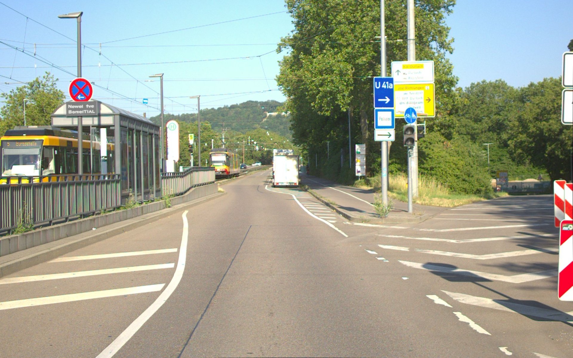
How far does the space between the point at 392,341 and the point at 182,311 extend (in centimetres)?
311

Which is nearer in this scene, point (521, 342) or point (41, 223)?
point (521, 342)

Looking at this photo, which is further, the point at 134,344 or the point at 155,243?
the point at 155,243

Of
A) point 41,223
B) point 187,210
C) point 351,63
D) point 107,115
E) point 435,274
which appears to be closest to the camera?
point 435,274

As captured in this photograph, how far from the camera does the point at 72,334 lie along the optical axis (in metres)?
10.0

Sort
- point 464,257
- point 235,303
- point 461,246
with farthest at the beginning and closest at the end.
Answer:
point 461,246 → point 464,257 → point 235,303

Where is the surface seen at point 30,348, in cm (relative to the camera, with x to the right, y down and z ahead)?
(-229, 156, 922)

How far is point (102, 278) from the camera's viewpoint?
15.4 meters

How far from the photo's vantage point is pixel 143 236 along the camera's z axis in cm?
2545

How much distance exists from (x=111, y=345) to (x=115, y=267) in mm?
7896

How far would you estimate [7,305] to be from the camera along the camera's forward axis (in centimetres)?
1217

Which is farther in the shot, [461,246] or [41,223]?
[461,246]

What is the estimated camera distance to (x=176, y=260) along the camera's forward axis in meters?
18.7

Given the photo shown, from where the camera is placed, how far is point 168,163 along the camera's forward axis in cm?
3570

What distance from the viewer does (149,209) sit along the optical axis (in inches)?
1227

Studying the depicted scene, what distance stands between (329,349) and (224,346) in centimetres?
97

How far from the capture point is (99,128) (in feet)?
90.5

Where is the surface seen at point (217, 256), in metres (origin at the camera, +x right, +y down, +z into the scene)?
(-1.28, 1.55, 19.67)

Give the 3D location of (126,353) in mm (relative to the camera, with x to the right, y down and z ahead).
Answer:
(-1396, 1562, 9035)

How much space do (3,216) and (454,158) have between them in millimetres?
62612

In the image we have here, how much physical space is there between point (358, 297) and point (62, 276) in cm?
500

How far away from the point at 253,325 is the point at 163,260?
8156 millimetres

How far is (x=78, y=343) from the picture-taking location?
9.53 meters
